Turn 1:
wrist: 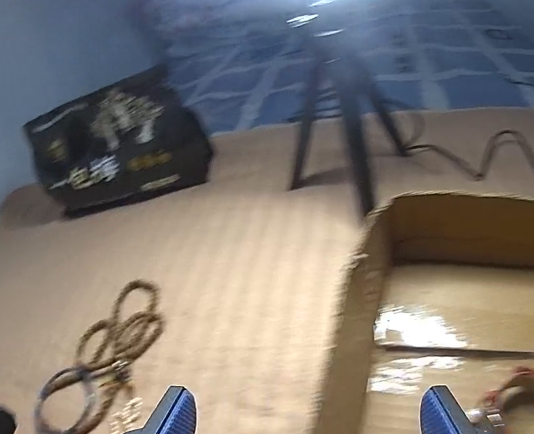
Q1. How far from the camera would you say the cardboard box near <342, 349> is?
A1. 20.3cm

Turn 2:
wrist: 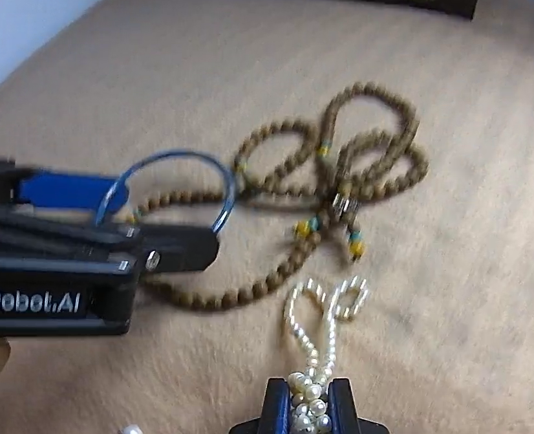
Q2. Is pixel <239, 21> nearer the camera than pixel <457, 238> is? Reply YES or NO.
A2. NO

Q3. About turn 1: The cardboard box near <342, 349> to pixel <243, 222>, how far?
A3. 21.4cm

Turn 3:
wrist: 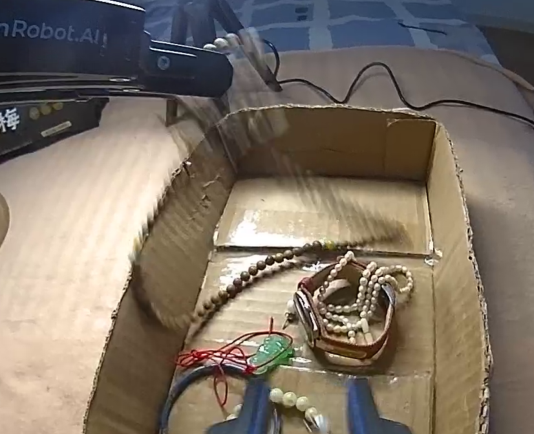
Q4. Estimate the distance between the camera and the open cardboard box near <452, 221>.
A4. 21.4cm

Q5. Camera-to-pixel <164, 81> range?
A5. 13.0cm

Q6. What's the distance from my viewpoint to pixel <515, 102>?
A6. 38.2cm

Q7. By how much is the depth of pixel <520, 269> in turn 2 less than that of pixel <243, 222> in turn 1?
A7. 25.4cm

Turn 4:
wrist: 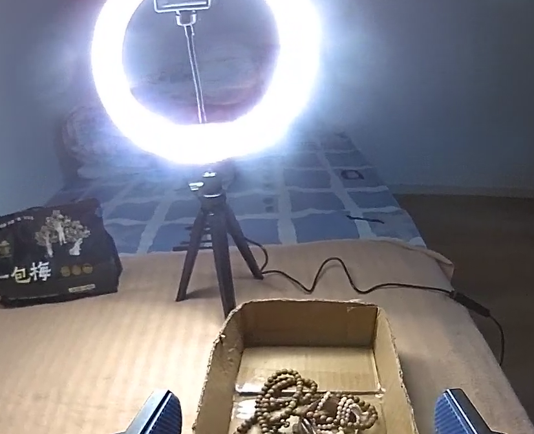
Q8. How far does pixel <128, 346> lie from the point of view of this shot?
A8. 47.8cm

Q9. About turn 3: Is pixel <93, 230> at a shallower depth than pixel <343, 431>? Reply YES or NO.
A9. NO

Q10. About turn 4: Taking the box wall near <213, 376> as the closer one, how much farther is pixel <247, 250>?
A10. 22.0cm

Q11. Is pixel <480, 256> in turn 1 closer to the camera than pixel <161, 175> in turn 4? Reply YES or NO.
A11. YES

